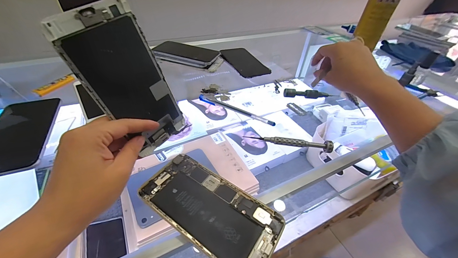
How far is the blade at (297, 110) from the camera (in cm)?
38.2
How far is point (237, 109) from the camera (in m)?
0.357
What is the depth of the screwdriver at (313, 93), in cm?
40.2
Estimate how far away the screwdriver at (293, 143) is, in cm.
29.7
